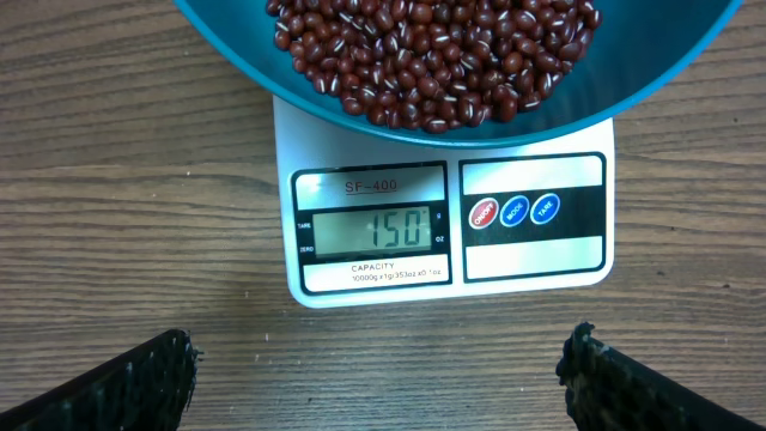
Tell me whether the jaws would still fall short of the blue bowl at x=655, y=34 once pushed 9 cm along their axis.
no
Find the gripper-frame vertical offset from the pointing axis to the blue bowl. I need it in centimeters.
up 7 cm
Estimate the distance between the fingertips and the display at x=387, y=231. I need it in centimeters.
approx. 8 cm
How far am I from the white scale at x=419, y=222, measured at the fingertips in centimeters?
approx. 9 cm
What is the lateral distance, with direction, from the gripper tips to the blue bowl in centimeters?
right 8 cm
